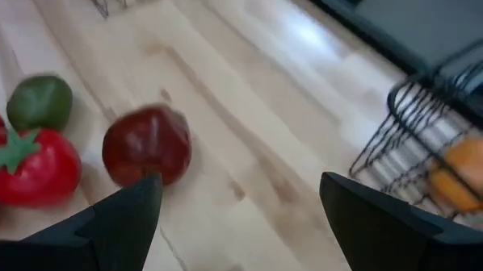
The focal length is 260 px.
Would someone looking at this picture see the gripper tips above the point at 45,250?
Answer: Yes
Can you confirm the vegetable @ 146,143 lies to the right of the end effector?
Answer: No
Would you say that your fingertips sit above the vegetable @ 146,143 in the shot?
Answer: No
